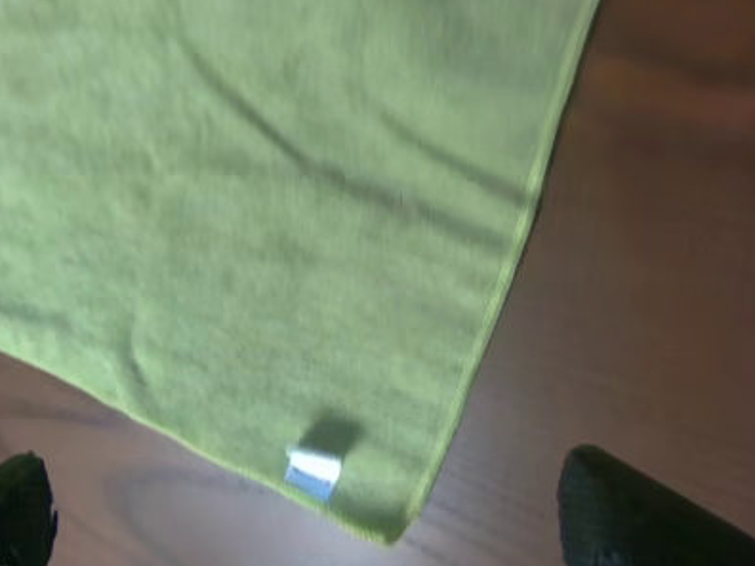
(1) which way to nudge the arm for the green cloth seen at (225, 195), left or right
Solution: Left.
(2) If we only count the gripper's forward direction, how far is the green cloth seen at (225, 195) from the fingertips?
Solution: 17.0 cm.
